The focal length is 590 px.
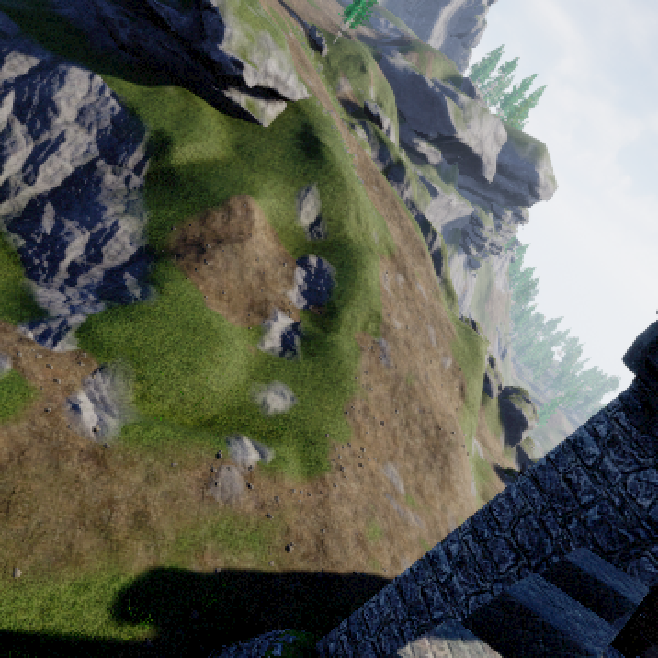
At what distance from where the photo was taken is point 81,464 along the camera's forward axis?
21.3m

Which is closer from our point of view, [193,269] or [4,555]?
[4,555]

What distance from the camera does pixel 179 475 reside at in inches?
920

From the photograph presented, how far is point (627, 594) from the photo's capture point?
382 inches

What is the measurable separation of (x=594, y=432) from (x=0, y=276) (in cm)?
2820

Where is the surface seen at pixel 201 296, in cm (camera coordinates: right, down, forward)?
(-708, -183, 3345)

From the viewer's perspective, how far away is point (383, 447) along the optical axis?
34.2 m

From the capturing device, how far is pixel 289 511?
2520cm

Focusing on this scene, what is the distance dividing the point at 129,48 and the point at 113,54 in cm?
133

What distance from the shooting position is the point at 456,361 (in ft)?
154

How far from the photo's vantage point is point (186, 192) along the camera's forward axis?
127 feet

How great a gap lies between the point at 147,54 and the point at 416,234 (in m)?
27.6

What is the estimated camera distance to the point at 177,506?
2217cm

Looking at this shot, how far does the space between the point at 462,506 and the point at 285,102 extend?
3569 cm

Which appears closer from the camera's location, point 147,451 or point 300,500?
point 147,451

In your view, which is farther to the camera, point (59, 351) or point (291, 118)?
point (291, 118)

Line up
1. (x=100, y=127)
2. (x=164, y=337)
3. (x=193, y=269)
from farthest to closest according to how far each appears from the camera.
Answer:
(x=100, y=127)
(x=193, y=269)
(x=164, y=337)

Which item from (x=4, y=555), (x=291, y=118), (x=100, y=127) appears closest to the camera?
(x=4, y=555)

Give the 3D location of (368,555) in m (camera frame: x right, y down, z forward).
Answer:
(1.80, 10.01, 26.04)

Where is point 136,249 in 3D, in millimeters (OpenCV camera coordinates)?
(-11093, -4688, 34951)

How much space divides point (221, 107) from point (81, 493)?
1324 inches

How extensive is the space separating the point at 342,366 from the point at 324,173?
17.7 metres

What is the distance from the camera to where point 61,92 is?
1493 inches
